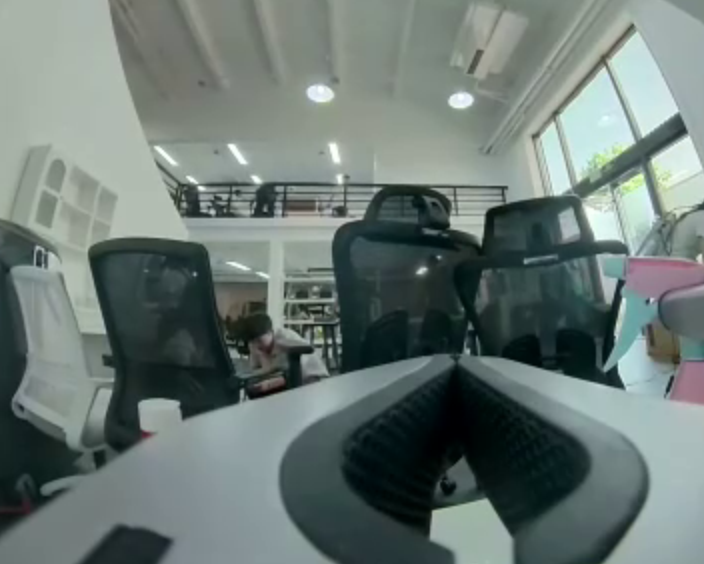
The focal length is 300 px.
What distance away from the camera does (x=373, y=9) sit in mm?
3460

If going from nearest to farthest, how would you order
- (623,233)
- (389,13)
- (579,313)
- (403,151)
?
(579,313)
(623,233)
(389,13)
(403,151)

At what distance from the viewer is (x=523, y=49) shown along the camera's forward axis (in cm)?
328.7

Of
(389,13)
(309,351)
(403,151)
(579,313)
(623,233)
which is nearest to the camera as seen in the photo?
(579,313)

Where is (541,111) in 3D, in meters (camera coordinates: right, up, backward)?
(2.973, 2.732, -3.705)

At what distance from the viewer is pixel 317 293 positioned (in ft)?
17.55

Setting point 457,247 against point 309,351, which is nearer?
point 457,247

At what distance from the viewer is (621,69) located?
2250 millimetres

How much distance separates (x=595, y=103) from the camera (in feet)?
9.61

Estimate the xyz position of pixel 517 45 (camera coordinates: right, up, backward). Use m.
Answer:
(2.268, 3.487, -3.105)

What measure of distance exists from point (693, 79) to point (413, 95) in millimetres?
4700

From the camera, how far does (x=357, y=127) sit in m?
5.32

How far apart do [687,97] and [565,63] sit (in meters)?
1.95

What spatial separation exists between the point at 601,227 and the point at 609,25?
9.640 feet

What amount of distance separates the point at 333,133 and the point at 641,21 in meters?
5.27

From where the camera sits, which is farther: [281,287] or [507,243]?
[281,287]

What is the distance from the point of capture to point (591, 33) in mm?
2162

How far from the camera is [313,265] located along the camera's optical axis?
5.46 m

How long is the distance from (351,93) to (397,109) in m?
0.97

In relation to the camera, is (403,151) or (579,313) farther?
(403,151)

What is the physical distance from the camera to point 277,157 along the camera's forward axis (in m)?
5.61

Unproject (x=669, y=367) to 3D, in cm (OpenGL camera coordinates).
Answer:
(282.9, -104.2, -190.9)

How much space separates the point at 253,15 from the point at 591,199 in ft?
20.94
